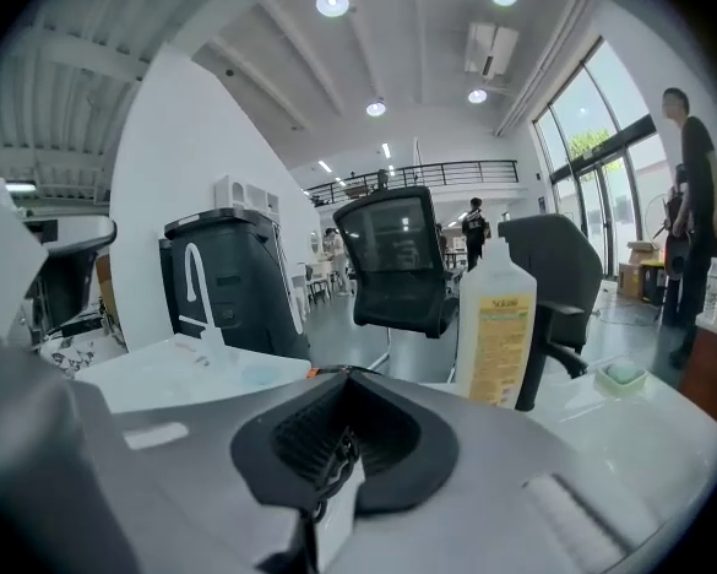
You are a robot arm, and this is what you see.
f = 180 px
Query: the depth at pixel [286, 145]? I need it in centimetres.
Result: The camera is 521.8 cm from pixel [286, 145].
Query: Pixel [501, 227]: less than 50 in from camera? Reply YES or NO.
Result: YES
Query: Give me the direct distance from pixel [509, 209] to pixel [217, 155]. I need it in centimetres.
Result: They're about 756.5 cm apart.
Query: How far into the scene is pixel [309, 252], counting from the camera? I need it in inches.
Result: Somewhere near 149.3 in.
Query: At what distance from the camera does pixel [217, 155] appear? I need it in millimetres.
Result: About 1578 mm from the camera.
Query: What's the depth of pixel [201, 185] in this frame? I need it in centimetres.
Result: Roughly 144.8 cm.
